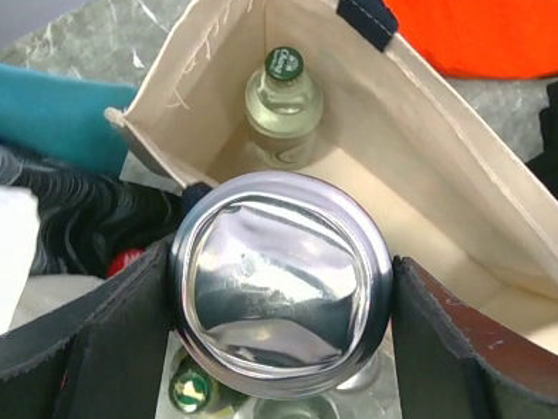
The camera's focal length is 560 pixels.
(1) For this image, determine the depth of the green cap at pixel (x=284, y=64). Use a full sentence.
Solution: Along the camera's viewing axis, the green cap at pixel (x=284, y=64) is 15.3 inches out.
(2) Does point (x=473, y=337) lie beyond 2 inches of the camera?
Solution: yep
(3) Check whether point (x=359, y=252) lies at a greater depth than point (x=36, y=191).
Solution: nope
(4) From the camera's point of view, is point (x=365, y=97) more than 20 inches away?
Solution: nope
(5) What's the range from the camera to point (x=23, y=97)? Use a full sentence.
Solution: Point (x=23, y=97) sits 9.5 inches from the camera.
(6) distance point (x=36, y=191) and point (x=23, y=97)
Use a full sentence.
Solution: Measured point to point, point (x=36, y=191) and point (x=23, y=97) are 1.6 inches apart.
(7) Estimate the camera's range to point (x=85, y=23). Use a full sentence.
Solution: The image puts point (x=85, y=23) at a depth of 23.0 inches.
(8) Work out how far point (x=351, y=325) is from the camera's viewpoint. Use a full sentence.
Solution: Point (x=351, y=325) sits 5.0 inches from the camera.
